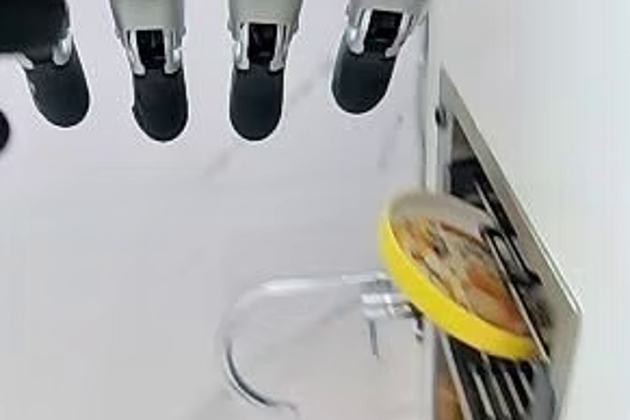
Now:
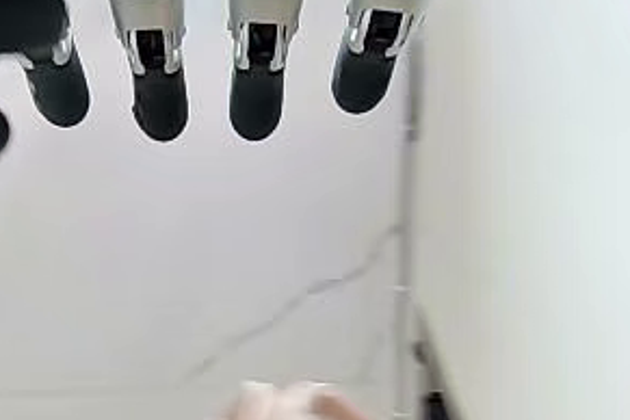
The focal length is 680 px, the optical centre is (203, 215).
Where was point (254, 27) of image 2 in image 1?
on the gripper
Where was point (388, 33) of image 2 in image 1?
on the gripper
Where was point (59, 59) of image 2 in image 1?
on the gripper
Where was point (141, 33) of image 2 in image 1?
on the gripper
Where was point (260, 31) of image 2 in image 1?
on the gripper
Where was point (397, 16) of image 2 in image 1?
on the gripper
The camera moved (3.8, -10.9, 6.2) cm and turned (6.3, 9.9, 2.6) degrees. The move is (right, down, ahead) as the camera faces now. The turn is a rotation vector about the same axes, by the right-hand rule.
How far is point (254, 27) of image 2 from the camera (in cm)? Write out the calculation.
Match in image 1: it moves with the camera, so can't triangulate
Estimated depth ≈ 15.9 cm
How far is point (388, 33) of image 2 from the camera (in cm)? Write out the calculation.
Match in image 1: it moves with the camera, so can't triangulate
Estimated depth ≈ 15.6 cm
